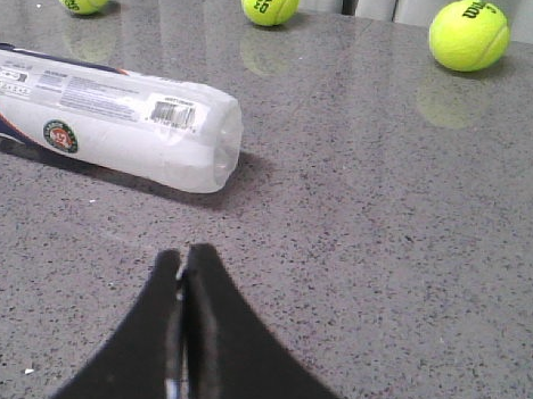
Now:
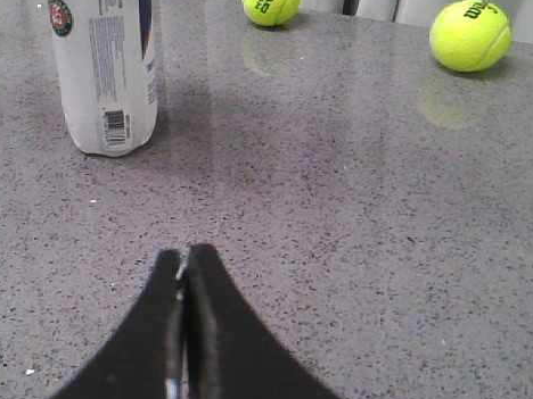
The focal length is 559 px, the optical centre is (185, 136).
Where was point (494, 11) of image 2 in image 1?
[493, 11]
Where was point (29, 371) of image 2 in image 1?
[28, 370]
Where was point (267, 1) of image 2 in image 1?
[266, 1]
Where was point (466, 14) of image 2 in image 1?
[464, 13]
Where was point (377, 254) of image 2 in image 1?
[375, 253]
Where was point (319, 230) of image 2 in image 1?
[318, 229]
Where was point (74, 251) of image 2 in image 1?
[73, 251]
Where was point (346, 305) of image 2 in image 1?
[345, 304]
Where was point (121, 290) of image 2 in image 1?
[120, 289]
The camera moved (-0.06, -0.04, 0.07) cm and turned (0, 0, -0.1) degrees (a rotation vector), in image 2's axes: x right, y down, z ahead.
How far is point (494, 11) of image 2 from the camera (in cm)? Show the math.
Match in image 1: (493, 11)
Lens distortion: small
Without the rotation = (493, 11) rotated by (0, 0, 0.1) degrees = (493, 12)
Parallax in x = 493 - 494 = -1 px, too small to triangulate
Depth by eye ≈ 50.7 cm
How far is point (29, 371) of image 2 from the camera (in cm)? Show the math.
Match in image 1: (28, 370)
Lens distortion: small
Without the rotation = (28, 370) rotated by (0, 0, 0.1) degrees = (28, 370)
Parallax in x = 28 - 29 = -1 px, too small to triangulate
Depth by eye ≈ 28.5 cm
